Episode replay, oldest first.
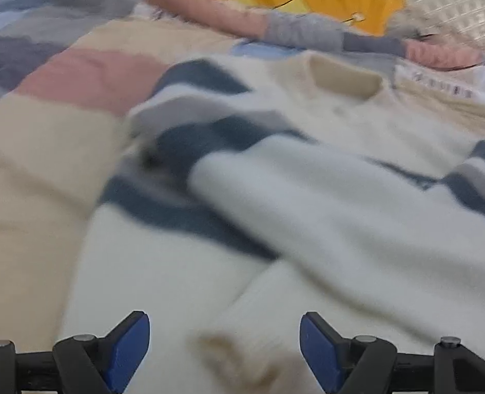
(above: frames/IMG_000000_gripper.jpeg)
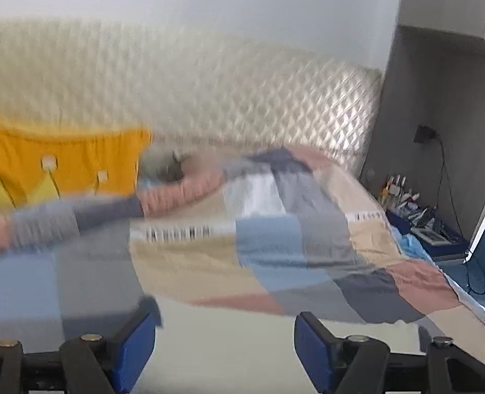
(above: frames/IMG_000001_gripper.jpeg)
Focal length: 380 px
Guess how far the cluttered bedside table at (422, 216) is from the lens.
160.7 cm
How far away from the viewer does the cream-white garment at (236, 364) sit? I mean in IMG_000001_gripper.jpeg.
48.4 cm
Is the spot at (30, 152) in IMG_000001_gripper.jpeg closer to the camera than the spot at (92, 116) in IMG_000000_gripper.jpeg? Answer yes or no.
No
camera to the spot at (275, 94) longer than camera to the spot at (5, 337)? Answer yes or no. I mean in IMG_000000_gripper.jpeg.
Yes
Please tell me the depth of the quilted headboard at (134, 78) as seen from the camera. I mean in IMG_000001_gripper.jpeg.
116.8 cm
